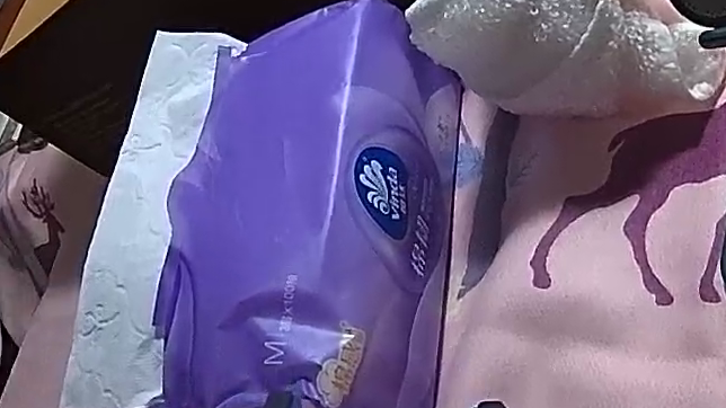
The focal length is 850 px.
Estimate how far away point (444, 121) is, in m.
0.299
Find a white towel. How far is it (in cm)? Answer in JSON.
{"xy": [541, 17], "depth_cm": 23.4}
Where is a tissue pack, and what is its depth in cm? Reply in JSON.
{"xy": [310, 205], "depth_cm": 24.2}
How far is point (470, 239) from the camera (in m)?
0.281
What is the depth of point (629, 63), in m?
0.236
